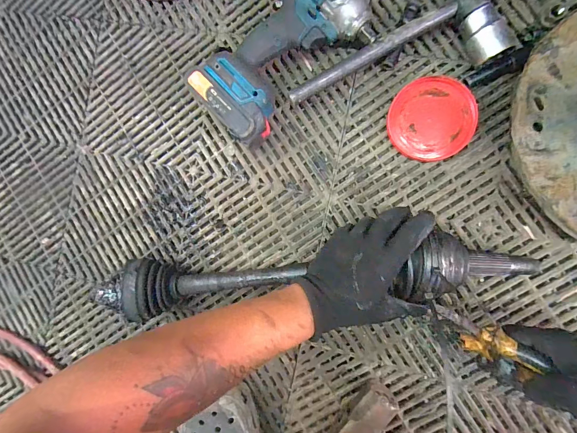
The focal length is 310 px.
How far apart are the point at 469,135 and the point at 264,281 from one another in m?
0.310

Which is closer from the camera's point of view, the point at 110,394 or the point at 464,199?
the point at 110,394

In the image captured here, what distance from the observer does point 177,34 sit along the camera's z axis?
1.460 ft

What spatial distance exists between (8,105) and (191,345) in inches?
20.75

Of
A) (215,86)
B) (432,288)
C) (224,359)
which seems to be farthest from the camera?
(215,86)

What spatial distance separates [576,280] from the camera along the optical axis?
36.3cm

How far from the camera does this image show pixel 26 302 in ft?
1.613

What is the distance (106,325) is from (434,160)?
1.746 feet

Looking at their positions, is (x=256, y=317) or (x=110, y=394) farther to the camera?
(x=256, y=317)

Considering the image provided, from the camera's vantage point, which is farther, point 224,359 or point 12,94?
point 12,94

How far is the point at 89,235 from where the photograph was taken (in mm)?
475

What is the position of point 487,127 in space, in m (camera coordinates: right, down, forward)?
(0.247, -0.111, 0.381)

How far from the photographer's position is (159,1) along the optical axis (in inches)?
17.66

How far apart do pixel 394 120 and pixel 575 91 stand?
17.0 cm

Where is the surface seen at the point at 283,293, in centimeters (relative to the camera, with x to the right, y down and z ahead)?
(-0.5, 7.8, 31.1)

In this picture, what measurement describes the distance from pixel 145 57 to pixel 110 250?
11.62 inches

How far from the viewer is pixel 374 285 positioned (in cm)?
31.0

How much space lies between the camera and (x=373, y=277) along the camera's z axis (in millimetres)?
309

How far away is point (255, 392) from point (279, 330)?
0.213 metres

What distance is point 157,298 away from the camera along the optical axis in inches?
15.57

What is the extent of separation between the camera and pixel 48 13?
0.471 metres

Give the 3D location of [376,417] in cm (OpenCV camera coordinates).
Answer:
(10.5, 23.9, 36.4)

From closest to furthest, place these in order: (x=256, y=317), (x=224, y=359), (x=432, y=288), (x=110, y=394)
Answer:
1. (x=110, y=394)
2. (x=224, y=359)
3. (x=256, y=317)
4. (x=432, y=288)
